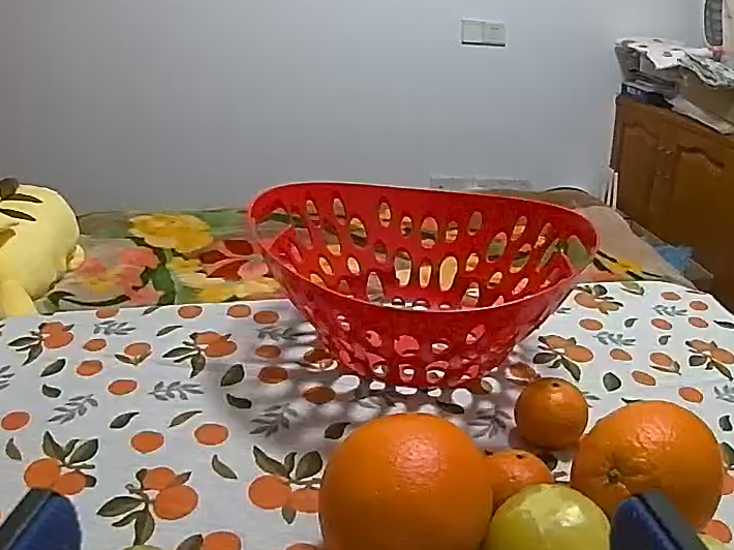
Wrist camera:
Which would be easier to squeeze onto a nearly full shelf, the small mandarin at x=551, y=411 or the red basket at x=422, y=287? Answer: the small mandarin
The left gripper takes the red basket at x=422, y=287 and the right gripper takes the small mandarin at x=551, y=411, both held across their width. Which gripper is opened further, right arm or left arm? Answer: left arm
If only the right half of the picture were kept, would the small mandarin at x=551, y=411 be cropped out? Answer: no
